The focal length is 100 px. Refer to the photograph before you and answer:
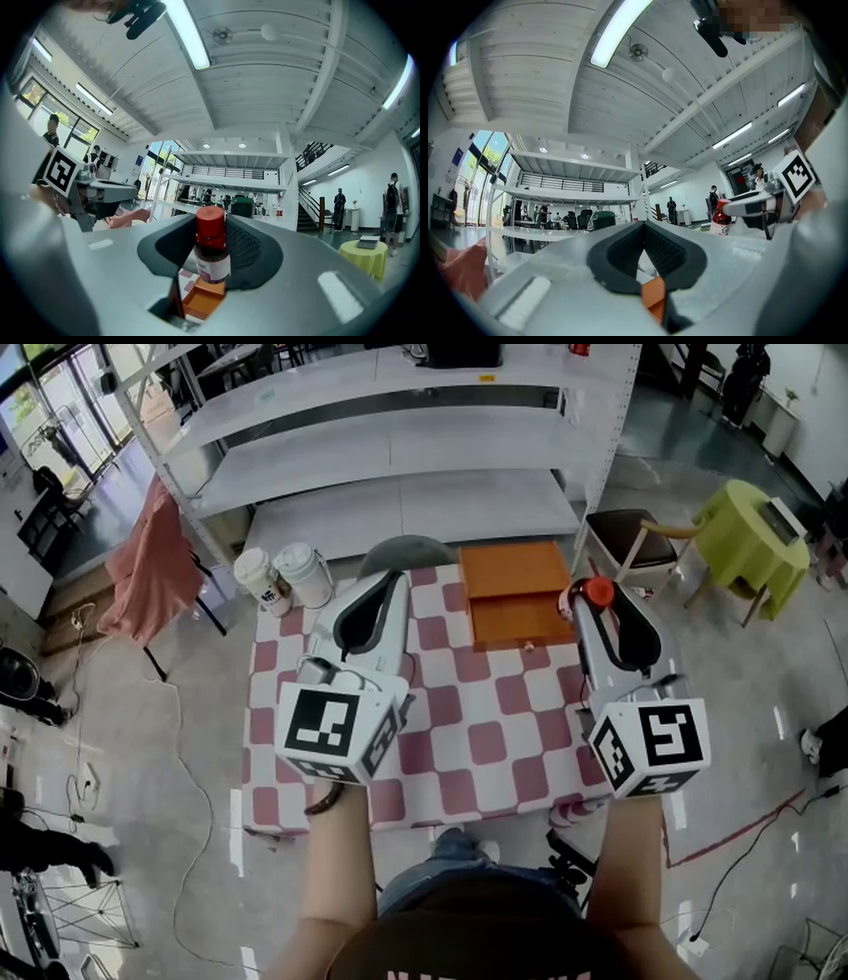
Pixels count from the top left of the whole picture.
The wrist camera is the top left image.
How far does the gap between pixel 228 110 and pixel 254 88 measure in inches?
25.53

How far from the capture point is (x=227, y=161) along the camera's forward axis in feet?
5.364

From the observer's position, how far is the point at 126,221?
1.016m

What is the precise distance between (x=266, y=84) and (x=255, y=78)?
198 mm

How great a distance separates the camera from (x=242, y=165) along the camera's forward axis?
166.9 centimetres

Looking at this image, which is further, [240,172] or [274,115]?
[240,172]

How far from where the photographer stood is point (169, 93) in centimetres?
151.1

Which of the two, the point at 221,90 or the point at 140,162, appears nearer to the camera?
the point at 221,90

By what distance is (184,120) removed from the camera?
7.397 feet

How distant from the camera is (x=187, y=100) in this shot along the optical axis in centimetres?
167.3

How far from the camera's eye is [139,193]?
4115mm

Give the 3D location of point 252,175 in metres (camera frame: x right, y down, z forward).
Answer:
(2.875, 0.658, 6.481)

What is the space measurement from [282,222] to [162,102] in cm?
282.3

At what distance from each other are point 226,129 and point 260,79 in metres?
1.179

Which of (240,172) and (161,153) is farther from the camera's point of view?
(240,172)

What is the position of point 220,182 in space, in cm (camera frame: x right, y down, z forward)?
(11.3, 20.2, 122.1)

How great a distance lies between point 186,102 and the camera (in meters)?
1.707
